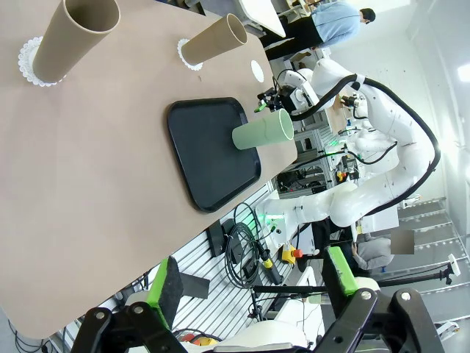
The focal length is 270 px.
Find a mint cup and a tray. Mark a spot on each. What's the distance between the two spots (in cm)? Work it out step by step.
Mint cup: pixel (272, 129), depth ≈ 68.1 cm
Tray: pixel (219, 170), depth ≈ 67.0 cm
Difference across the image ≈ 17.5 cm
Depth difference = 68.1 − 67.0 = 1.1 cm
Distance = √(difference across the image² + depth difference²) = √(17.5² + 1.1²) = 17.5 cm
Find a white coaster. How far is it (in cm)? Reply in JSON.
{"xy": [196, 68], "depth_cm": 67.3}
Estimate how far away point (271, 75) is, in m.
1.124
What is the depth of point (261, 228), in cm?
107.0
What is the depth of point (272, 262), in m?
1.031
